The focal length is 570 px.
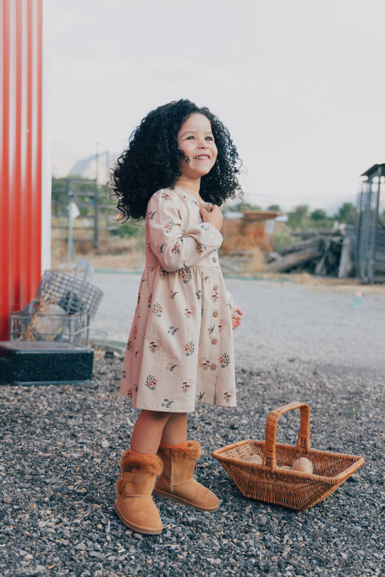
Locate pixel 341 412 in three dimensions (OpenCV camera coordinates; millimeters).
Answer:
(864, 719, 3273)

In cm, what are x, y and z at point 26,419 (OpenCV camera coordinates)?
(-83, 65, 282)

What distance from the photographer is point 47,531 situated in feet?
5.80

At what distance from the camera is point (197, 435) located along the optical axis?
2.72m

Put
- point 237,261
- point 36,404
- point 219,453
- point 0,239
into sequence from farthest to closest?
point 237,261 → point 0,239 → point 36,404 → point 219,453

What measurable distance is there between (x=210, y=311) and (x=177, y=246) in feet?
0.89

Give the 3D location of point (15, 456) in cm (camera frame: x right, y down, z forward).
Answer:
(-73, 70, 235)

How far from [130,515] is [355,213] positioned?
45.3 ft

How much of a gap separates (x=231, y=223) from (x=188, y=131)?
1291 cm

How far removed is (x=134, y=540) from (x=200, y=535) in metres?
0.22

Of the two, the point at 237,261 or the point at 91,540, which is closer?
the point at 91,540

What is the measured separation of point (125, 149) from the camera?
6.78ft

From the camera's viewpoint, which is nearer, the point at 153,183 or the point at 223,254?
the point at 153,183

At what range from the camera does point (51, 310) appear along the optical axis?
4082 mm

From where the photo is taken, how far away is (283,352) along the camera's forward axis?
17.4ft

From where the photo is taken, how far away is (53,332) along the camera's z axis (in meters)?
4.03

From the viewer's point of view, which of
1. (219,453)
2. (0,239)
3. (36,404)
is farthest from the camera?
(0,239)

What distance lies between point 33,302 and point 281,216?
39.9ft

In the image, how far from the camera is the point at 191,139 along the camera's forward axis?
1.97 metres

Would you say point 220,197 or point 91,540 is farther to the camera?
point 220,197

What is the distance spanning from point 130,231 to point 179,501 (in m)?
15.2

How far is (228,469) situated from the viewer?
211 cm

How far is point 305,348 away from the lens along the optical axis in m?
5.62
